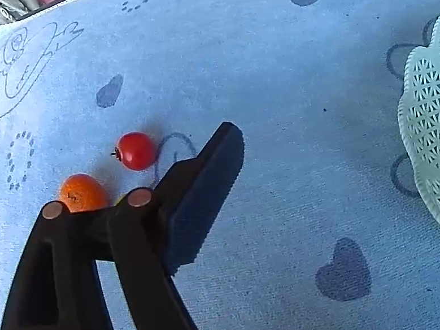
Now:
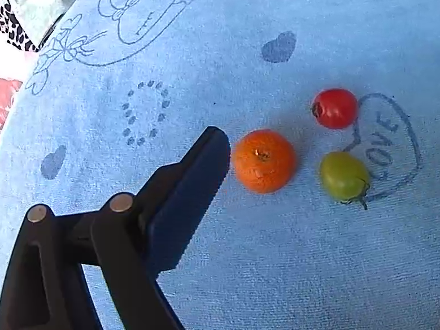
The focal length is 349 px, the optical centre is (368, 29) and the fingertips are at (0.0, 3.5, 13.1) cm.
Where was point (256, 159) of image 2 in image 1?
[69, 201]
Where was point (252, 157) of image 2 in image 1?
[67, 199]
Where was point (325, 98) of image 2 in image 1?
[122, 142]
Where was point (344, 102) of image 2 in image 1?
[139, 145]
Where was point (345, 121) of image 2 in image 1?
[143, 163]
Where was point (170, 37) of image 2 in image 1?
[37, 89]
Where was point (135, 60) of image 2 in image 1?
[15, 113]
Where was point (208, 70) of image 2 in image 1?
[58, 119]
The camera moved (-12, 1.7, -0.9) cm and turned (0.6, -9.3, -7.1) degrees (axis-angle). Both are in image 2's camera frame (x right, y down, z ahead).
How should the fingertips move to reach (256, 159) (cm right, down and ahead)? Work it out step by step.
Match in image 1: (69, 201)
Lens distortion: too large to triangulate
Depth by eye ≈ 18.2 cm
Right of the camera ≈ -6.4 cm
Down from the camera ≈ 7.4 cm
From the fingertips = (right, down, depth) - fingertips = (-6.4, 7.4, 18.2) - (0.0, 3.5, 13.1) = (-6.4, 3.9, 5.1) cm
Would closing now pinch that exact spot? no
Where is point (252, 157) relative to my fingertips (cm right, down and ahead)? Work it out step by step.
Match in image 1: (67, 199)
Lens distortion: too large to triangulate
Depth by eye ≈ 18.3 cm
Right of the camera ≈ -6.6 cm
Down from the camera ≈ 7.4 cm
From the fingertips = (right, down, depth) - fingertips = (-6.6, 7.4, 18.3) - (0.0, 3.5, 13.1) = (-6.6, 3.9, 5.2) cm
Would closing now pinch that exact spot? no
